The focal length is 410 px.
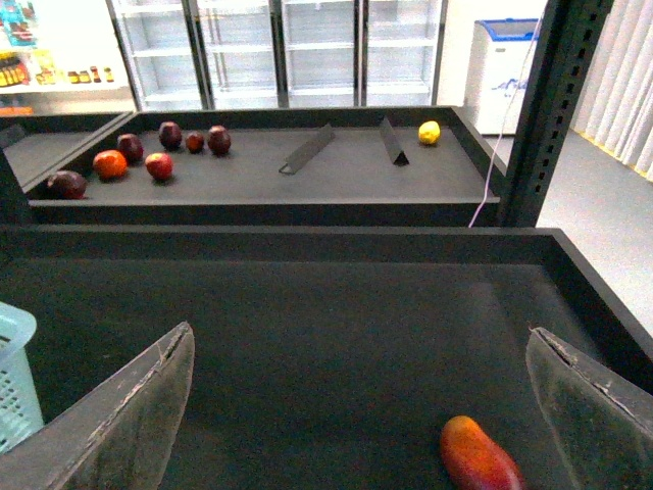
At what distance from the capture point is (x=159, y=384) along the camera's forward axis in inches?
3.18

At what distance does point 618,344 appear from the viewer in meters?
0.58

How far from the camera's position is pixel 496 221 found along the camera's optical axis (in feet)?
2.81

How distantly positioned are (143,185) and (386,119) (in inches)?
33.37

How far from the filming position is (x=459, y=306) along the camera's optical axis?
0.70 m

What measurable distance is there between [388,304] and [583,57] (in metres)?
0.49

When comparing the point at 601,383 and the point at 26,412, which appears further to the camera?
the point at 26,412

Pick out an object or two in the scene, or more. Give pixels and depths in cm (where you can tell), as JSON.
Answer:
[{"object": "shelf", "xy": [336, 168]}, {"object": "oblong fruit", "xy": [473, 455], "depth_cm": 43.7}]

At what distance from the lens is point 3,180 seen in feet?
2.69

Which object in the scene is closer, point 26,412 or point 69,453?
point 69,453

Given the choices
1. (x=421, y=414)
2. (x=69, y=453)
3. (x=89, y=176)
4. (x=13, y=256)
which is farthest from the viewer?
(x=89, y=176)

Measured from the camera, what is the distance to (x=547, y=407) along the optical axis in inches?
3.61

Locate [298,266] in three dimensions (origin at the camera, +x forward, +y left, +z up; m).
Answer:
(0.810, 0.056, -0.034)

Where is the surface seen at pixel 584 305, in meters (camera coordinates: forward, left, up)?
(0.665, -0.425, -0.092)

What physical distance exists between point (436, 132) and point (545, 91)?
66.5 centimetres

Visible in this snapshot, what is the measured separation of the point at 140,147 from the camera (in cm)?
129.8

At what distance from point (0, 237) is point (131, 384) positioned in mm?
998

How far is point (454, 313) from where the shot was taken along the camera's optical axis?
27.05 inches
